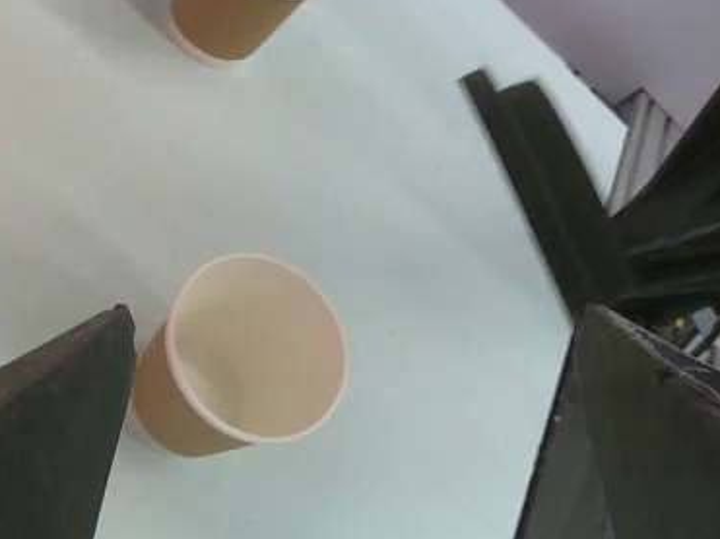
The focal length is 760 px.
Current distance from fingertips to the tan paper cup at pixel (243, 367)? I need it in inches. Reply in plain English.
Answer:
From the fingertips, the distance to the tan paper cup at pixel (243, 367) comes to 10.8 inches.
